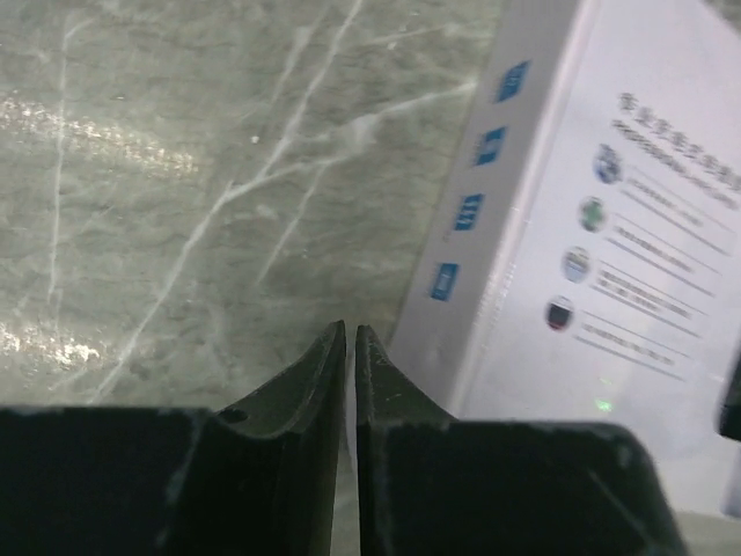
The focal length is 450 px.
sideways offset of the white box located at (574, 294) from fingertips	right: 8.4cm
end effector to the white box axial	2.5cm
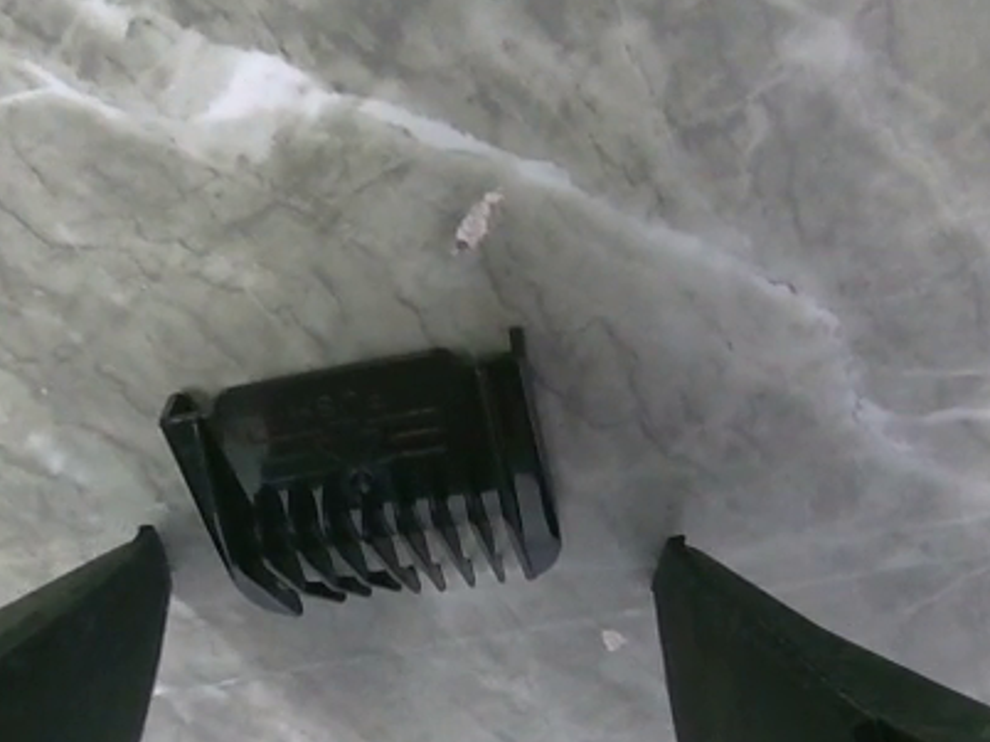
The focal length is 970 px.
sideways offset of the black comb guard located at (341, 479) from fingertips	left: 0.8cm
